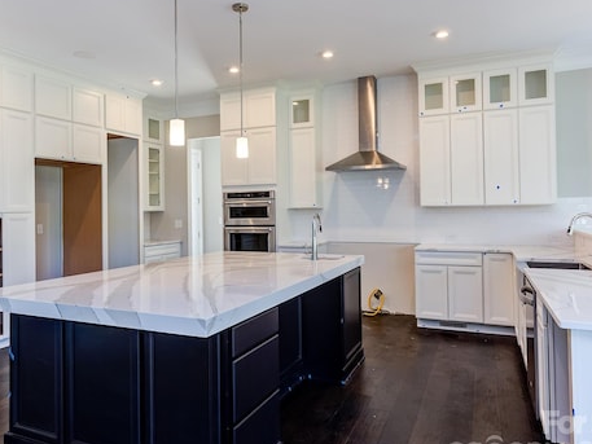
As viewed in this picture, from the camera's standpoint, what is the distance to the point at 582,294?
7.37ft

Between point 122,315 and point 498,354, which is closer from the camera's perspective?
point 122,315

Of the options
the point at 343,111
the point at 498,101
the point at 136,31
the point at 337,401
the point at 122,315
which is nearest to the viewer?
the point at 122,315

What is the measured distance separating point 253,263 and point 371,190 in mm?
2707

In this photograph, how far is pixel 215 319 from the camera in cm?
173

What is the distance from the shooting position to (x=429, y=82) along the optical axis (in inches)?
199

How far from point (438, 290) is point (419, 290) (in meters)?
0.20

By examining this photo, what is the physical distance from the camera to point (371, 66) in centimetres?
503

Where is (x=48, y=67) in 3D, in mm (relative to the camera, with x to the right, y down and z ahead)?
(-2558, -1594, 4475)

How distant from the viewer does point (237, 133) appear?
5621 mm

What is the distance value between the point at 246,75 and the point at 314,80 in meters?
0.85

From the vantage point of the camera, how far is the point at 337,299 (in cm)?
345

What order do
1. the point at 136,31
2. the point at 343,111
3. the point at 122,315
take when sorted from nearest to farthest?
the point at 122,315
the point at 136,31
the point at 343,111

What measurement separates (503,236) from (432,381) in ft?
7.63

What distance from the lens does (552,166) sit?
466 centimetres

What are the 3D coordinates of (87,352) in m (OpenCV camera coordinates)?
(-1.01, 0.63, 2.14)

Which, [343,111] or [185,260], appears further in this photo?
[343,111]

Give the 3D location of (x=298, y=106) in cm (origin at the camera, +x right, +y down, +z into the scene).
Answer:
(2, -145, 570)

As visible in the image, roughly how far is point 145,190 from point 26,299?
4236 millimetres

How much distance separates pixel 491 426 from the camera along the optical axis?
9.19 ft

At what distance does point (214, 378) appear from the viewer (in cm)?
190

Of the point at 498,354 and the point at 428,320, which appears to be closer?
the point at 498,354

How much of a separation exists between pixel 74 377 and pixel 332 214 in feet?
13.2
